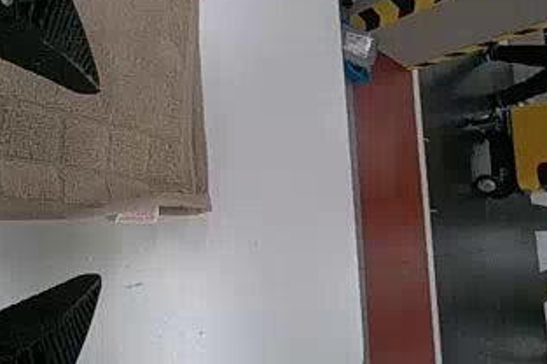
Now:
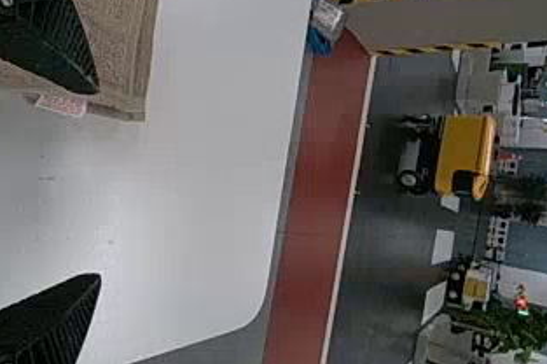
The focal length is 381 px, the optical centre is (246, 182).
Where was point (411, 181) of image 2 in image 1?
[490, 185]
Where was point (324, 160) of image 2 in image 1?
[388, 185]
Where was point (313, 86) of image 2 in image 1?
[360, 115]
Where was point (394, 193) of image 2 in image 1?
[474, 202]
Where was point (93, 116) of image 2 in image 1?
[166, 217]
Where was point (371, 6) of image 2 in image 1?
[399, 24]
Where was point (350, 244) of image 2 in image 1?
[439, 267]
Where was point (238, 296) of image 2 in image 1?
[336, 360]
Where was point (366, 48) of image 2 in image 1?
[403, 65]
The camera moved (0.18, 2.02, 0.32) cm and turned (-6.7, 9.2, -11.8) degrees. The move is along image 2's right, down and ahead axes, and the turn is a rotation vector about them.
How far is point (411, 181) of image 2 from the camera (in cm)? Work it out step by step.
Same point in image 1: (490, 185)
Lens distortion: small
With the camera's turn undone = (490, 185) rotated by (6.7, -9.2, 11.8) degrees = (410, 182)
Shift in x = 410 - 411 = -1 px, too small to triangulate
Depth ≈ 366.6 cm
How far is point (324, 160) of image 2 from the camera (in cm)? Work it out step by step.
Same point in image 1: (388, 185)
Lens distortion: small
With the camera's turn undone = (388, 185) rotated by (6.7, -9.2, 11.8) degrees = (323, 163)
Shift in y = 163 - 160 = 3 px, too small to triangulate
Depth ≈ 240.1 cm
